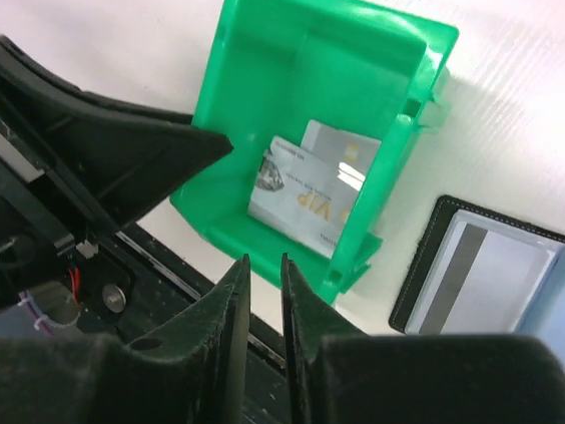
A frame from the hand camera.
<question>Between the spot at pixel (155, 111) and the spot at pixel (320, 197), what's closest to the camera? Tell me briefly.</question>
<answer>Closer: the spot at pixel (155, 111)</answer>
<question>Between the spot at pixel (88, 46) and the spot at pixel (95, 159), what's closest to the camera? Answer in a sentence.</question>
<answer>It's the spot at pixel (95, 159).</answer>
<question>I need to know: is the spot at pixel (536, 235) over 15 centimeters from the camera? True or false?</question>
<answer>true</answer>
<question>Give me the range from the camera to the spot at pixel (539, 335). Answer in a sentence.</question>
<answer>It's about 23.9 centimeters away.</answer>
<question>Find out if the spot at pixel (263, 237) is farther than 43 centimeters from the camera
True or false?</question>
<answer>false</answer>
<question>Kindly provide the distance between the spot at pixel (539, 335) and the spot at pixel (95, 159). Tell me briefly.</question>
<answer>About 27.5 centimeters, straight-line.</answer>
